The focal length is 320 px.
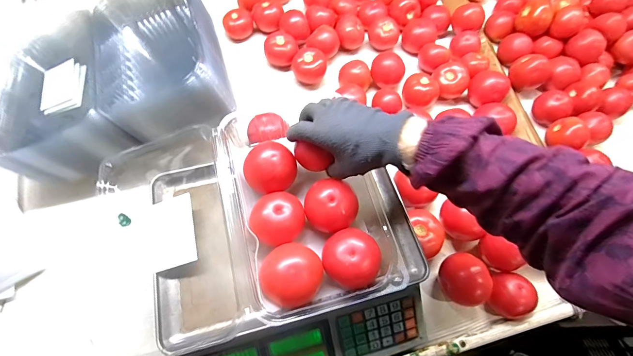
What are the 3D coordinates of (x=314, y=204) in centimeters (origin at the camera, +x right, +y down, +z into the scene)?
(-0.2, 3.3, 39.3)

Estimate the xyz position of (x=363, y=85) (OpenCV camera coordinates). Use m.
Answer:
(0.098, -0.194, 0.669)

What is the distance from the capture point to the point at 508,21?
734mm

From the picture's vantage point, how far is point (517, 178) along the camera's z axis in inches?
11.14

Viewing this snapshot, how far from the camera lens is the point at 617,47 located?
71.4 cm

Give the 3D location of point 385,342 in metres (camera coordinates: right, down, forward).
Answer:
(0.096, 0.227, 0.439)

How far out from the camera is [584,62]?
2.231 feet

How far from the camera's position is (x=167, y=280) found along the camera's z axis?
1.293 feet

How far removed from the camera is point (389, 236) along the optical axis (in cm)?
37.3

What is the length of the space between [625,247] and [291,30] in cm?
69.1

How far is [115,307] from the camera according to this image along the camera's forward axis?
534mm

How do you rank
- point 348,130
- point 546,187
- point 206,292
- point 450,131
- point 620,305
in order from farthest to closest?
point 206,292 > point 348,130 > point 450,131 > point 546,187 > point 620,305

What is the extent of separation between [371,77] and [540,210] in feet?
1.583

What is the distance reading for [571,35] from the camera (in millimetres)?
691

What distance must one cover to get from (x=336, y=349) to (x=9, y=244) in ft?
1.706

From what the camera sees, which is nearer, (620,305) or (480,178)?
(620,305)

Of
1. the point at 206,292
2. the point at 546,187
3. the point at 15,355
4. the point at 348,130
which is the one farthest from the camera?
the point at 15,355

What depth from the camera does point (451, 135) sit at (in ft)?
0.996

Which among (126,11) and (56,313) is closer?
(56,313)

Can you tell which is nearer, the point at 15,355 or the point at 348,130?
the point at 348,130

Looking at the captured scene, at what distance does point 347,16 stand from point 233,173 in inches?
20.36

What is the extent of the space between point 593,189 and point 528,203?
0.045 meters

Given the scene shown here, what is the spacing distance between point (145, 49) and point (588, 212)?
0.737m
